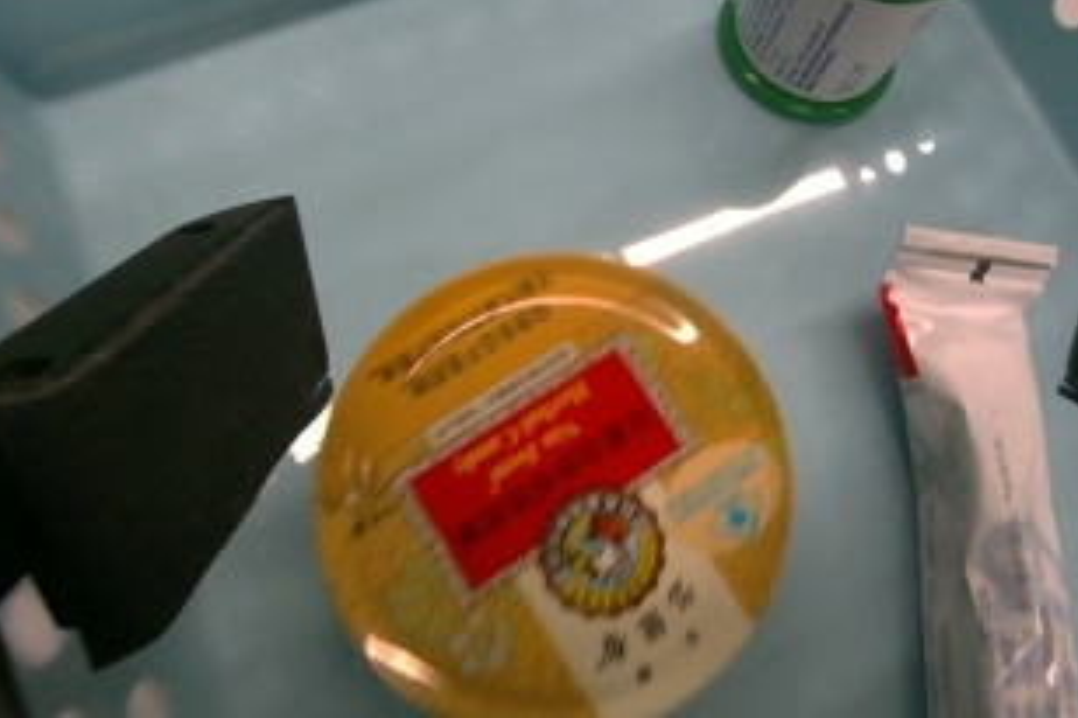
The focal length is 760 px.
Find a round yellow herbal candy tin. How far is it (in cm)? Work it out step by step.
Location: (554, 499)
Edges: (320, 486), (789, 486)
Size in the image = 789 − 320 = 469 px
True size ≈ 6.9 cm
Distance from the camera = focal length × true size / size in the image = 760 × 6.9 / 469 = 11.2 cm
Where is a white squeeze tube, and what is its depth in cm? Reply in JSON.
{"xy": [960, 288], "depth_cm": 13.7}
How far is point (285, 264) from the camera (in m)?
0.077
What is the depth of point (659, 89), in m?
0.158
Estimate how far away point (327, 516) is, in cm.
10.8
